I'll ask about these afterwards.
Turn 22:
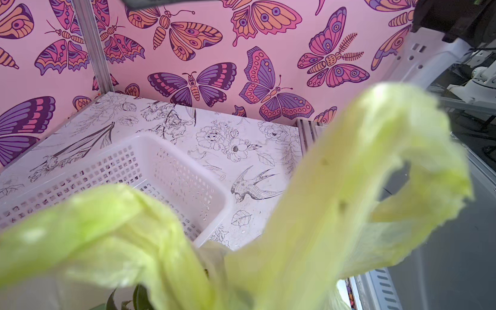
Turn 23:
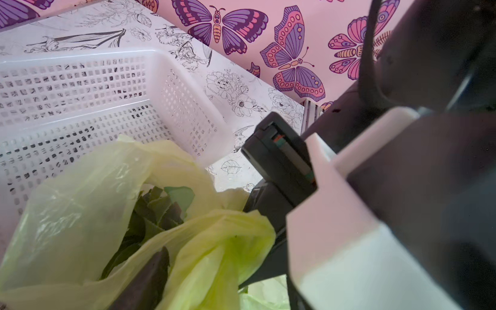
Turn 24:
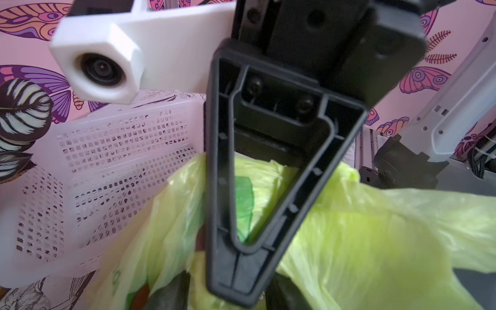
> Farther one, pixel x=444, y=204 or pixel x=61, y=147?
It would be pixel x=61, y=147.
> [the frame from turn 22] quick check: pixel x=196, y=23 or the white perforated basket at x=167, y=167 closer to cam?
The nearer one is the white perforated basket at x=167, y=167.
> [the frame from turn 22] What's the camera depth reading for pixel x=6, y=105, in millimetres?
Looks like 426 mm.
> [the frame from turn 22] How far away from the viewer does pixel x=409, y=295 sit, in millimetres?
Its depth is about 394 mm.
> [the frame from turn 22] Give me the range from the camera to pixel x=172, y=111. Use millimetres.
Approximately 678 mm.
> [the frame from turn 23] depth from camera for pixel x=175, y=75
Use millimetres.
I'd estimate 395 mm.
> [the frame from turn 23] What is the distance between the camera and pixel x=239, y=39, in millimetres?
I'd say 682 mm.
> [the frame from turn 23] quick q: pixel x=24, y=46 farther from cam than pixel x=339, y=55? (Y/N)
N
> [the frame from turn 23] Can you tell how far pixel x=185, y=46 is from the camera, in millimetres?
Depth: 613 mm.
